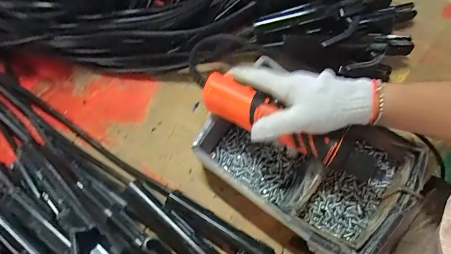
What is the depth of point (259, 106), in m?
0.362
